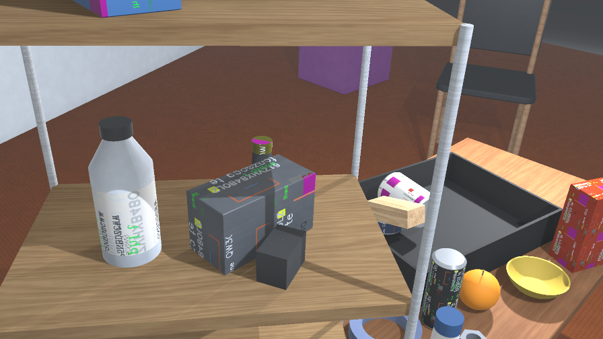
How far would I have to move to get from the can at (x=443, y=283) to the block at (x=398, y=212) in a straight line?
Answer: 19.9 centimetres
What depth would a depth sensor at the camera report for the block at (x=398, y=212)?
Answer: 100.0 centimetres
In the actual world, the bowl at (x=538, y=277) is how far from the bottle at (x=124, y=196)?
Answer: 80.4 centimetres
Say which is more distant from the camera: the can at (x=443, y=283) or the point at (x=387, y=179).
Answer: the point at (x=387, y=179)
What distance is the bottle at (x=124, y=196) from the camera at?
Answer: 51.2 centimetres
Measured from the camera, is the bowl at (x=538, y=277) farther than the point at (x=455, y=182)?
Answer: nope
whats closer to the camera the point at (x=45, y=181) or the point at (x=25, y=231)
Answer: the point at (x=25, y=231)
